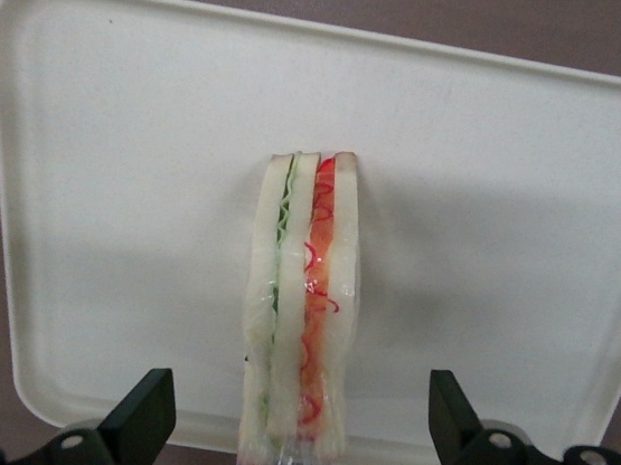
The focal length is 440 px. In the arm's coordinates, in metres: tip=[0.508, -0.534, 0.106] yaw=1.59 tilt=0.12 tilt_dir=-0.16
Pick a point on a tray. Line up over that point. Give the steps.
Tray: at (123, 131)
Spot straight below the gripper: (308, 353)
Error right in the picture ≈ -0.105 m
Error up in the picture ≈ 0.086 m
Picture right, in the arm's axes = (cos(yaw), sin(yaw)) = (cos(1.59), sin(1.59)) = (-0.019, 1.000)
Picture up, in the arm's axes = (-sin(yaw), cos(yaw)) = (-1.000, -0.019)
Move = error right × picture right + error up × picture up = -0.105 × (-0.019, 1.000) + 0.086 × (-1.000, -0.019) = (-0.084, -0.107) m
Goal = tip + move = (0.508, -0.534) + (-0.084, -0.107) = (0.424, -0.641) m
Length of the move = √((-0.084)² + (-0.107)²) = 0.136 m
Lined up already (within 0.02 m)? 0.136 ≥ 0.02, so no
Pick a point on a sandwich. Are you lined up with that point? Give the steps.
Sandwich: at (301, 311)
Spot straight below the gripper: (308, 353)
Error right in the picture ≈ -0.003 m
Error up in the picture ≈ 0.014 m
Picture right, in the arm's axes = (cos(yaw), sin(yaw)) = (cos(1.59), sin(1.59)) = (-0.019, 1.000)
Picture up, in the arm's axes = (-sin(yaw), cos(yaw)) = (-1.000, -0.019)
Move = error right × picture right + error up × picture up = -0.003 × (-0.019, 1.000) + 0.014 × (-1.000, -0.019) = (-0.014, -0.003) m
Goal = tip + move = (0.508, -0.534) + (-0.014, -0.003) = (0.494, -0.537) m
Length of the move = √((-0.014)² + (-0.003)²) = 0.014 m
Lined up (within 0.02 m)? 0.014 < 0.02, so yes
